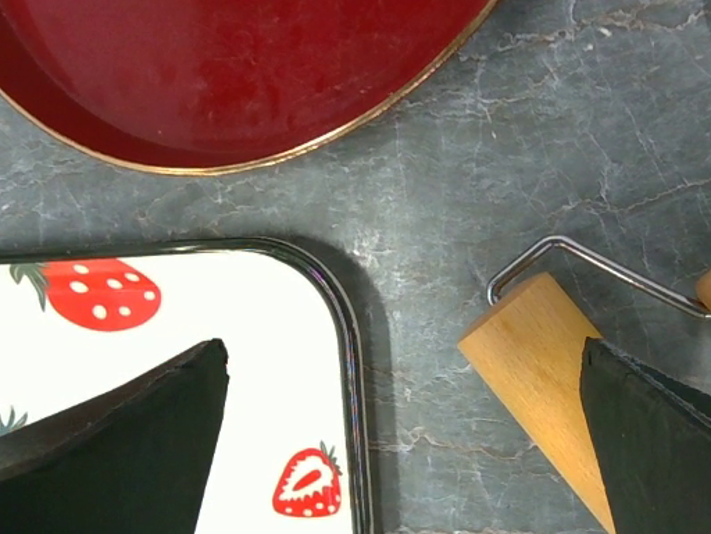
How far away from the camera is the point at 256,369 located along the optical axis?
0.865ft

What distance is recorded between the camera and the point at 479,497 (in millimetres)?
233

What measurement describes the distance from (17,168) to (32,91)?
5.0 centimetres

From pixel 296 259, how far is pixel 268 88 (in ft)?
0.232

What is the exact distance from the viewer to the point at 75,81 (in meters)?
0.283

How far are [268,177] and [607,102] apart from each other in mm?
135

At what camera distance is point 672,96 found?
195mm

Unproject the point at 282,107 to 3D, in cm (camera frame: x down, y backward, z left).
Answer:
(-6.4, -24.6, 2.9)

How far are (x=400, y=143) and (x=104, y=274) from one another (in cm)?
15.1

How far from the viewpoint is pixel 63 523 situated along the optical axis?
81 mm

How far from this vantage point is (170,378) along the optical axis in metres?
0.117

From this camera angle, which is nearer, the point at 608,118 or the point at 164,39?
the point at 608,118

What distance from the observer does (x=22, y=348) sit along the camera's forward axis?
0.314 metres

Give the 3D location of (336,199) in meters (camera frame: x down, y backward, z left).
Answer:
(-0.027, -0.245, 0.007)

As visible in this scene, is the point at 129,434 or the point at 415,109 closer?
the point at 129,434

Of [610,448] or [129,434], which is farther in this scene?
[610,448]

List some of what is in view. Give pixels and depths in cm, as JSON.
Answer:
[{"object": "wooden roller", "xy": [538, 371], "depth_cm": 18.2}, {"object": "strawberry tray", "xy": [267, 366], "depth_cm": 26.1}]

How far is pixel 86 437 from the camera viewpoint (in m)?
0.089
